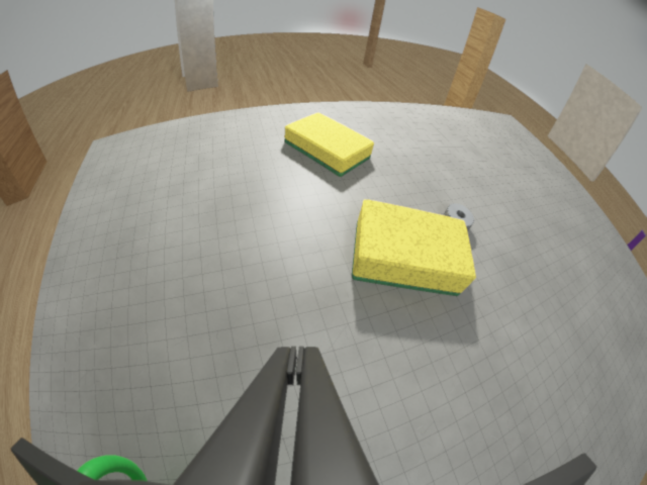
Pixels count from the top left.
Operator: Checking: how far is the gear at column 460, row 213 from my camera right now?
Robot: 29.1 cm
Operator: camera to the point at column 306, row 295 distance pls
Robot: 22.8 cm
Operator: If you measured straight from the sponge at column 411, row 250 to the gear at column 460, row 213 with a ruler, what would you get?
Robot: 11.1 cm
Operator: Looking at this photo, would you say the point at column 320, row 265 is nearer to the camera than the point at column 144, row 108? Reply YES or NO.
Robot: YES
Operator: How far is the point at column 187, row 110 to the point at column 144, row 108?
Robot: 44.8 cm
Operator: Work out whether the point at column 187, row 110 or the point at column 78, row 159 is the more distant one.
Robot: The point at column 187, row 110
Operator: Which one is closer up, the sponge at column 411, row 250 or the point at column 290, row 147?
Robot: The sponge at column 411, row 250
